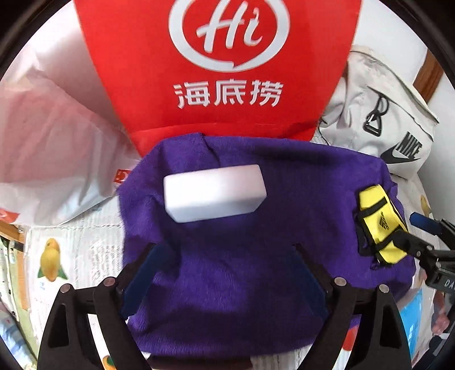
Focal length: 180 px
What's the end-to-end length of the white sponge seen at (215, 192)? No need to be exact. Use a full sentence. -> A ruler laid along the white sponge seen at (215, 192) would read about 3 inches.
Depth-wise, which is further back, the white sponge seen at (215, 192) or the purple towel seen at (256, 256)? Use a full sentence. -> Measured from the camera, the farther of the white sponge seen at (215, 192) and the purple towel seen at (256, 256) is the purple towel.
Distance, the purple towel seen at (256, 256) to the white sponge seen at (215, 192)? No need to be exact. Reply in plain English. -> Straight-line distance, the purple towel seen at (256, 256) to the white sponge seen at (215, 192): 3 inches.
